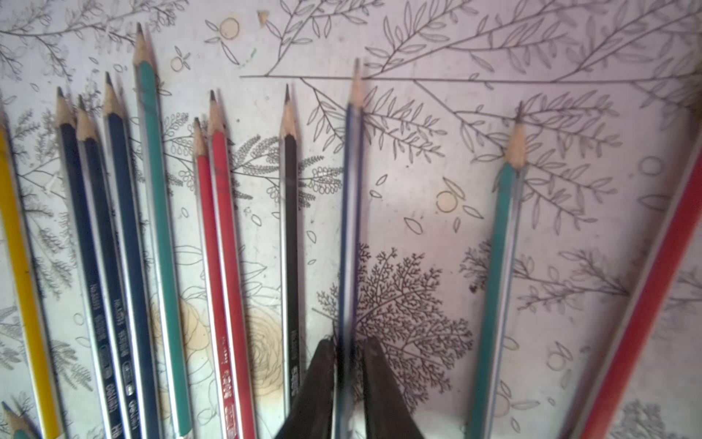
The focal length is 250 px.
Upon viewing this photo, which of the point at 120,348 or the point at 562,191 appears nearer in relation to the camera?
the point at 562,191

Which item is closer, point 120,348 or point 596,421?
point 596,421

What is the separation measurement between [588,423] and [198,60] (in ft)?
0.637

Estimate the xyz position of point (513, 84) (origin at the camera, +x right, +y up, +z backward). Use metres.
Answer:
(0.057, 0.042, -0.084)

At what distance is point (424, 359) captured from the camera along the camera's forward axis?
9.5 cm

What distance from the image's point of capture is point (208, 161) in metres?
0.102

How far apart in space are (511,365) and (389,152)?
0.279 ft

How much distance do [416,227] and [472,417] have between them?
0.226 ft

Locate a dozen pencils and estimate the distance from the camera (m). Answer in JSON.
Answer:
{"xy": [220, 228], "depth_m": 0.100}

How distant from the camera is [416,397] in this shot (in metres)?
0.097

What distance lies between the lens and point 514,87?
0.276 ft

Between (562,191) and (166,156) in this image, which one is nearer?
(562,191)

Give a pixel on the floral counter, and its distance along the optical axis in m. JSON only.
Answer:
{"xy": [437, 182], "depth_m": 0.090}

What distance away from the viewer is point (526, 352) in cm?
8.8

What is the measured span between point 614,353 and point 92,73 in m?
0.234

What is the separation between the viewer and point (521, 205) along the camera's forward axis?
0.085 meters

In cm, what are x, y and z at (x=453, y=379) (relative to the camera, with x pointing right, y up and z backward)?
(4.1, -5.8, -9.3)

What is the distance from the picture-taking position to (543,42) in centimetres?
8.2

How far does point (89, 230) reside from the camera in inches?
4.59

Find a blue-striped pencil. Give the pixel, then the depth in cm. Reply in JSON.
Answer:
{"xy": [351, 209], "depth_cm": 9.3}
